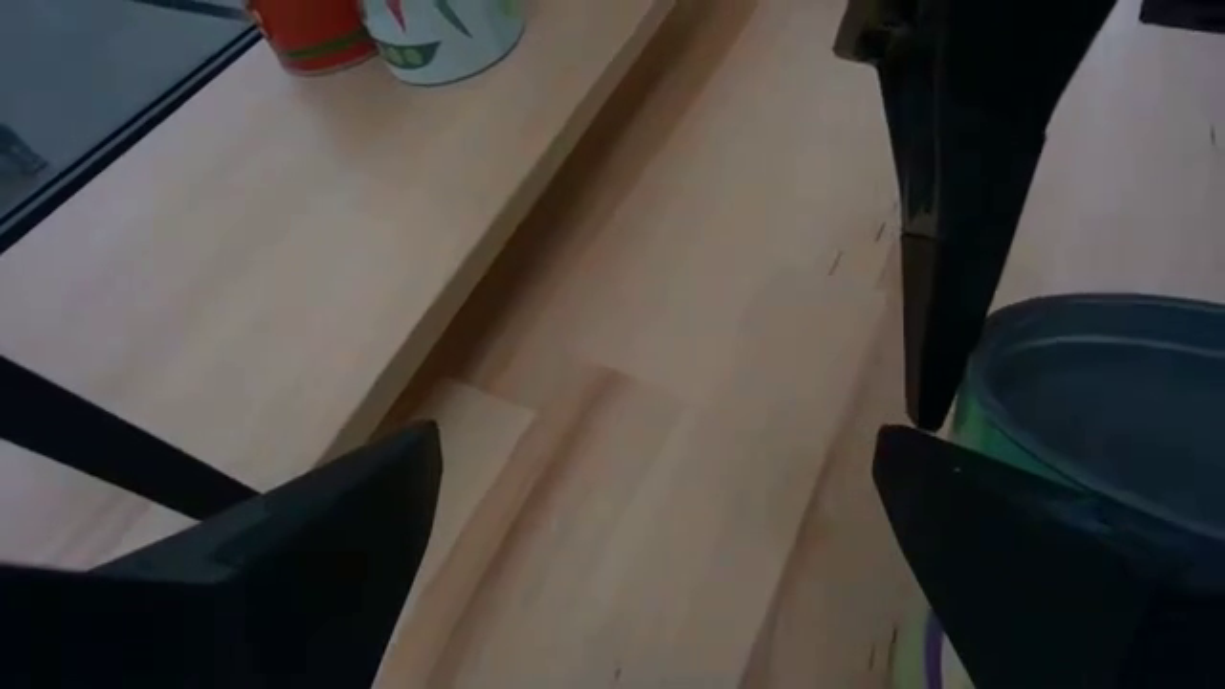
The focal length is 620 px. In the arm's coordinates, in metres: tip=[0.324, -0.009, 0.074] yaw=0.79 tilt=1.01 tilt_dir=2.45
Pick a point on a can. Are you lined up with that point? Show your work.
Can: pixel (1099, 391)
Where the gripper would land if it went straight down: (692, 593)
Offset right in the picture: about 0.079 m
Offset up in the picture: about 0.012 m
Picture right, in the arm's axes = (cos(yaw), sin(yaw)) = (cos(0.79), sin(0.79)) = (0.704, 0.710)
Picture up, in the arm's axes = (-sin(yaw), cos(yaw)) = (-0.710, 0.704)
Move = offset right * picture right + offset up * picture up = 0.079 * (0.704, 0.710) + 0.012 * (-0.710, 0.704) = (0.047, 0.065) m
New position = tip + move = (0.324, -0.009) + (0.047, 0.065) = (0.371, 0.056) m
Length of the move = sqrt(0.047^2 + 0.065^2) = 0.080 m
Lined up (within 0.02 m)? 0.080 >= 0.02, so no
